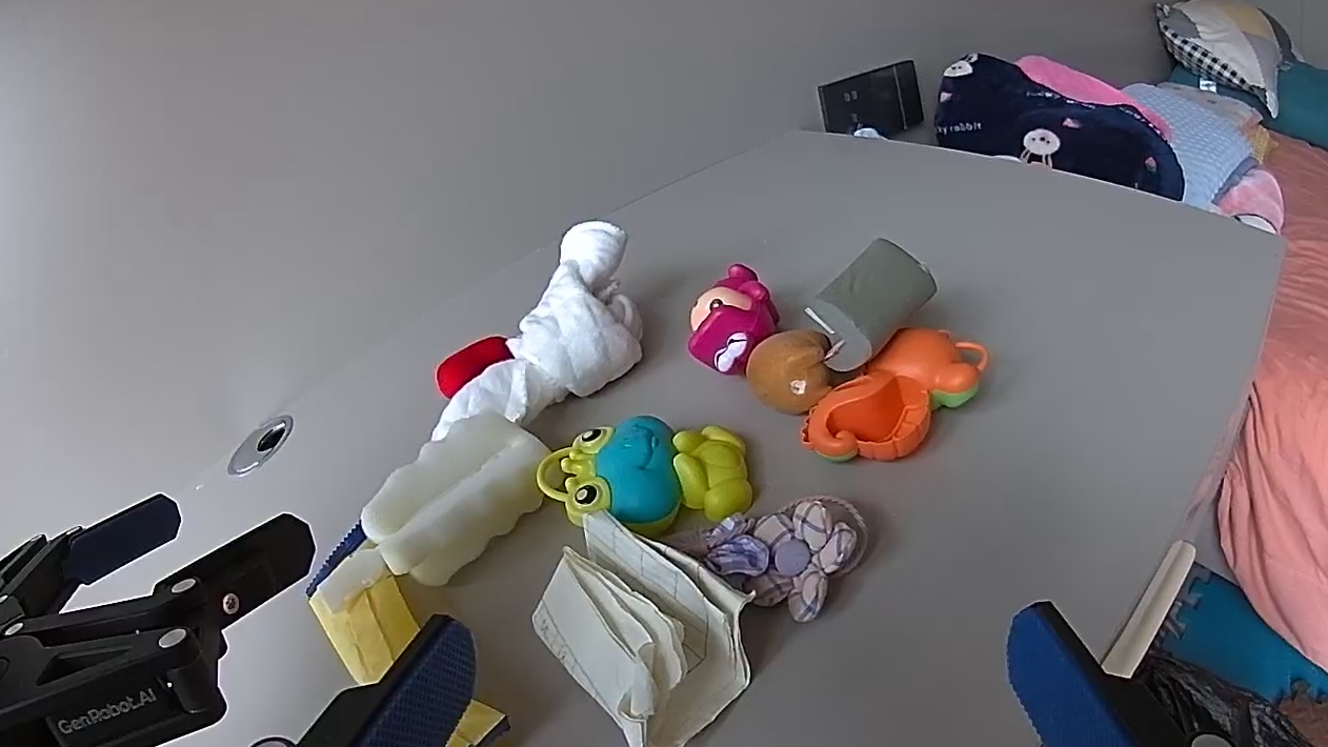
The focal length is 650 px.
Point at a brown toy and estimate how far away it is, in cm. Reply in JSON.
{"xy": [785, 367], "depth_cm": 26.0}
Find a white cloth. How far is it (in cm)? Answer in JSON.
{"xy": [580, 339], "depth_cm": 29.9}
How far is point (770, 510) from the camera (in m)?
0.24
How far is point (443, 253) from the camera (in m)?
0.46
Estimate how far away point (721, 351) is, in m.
0.29
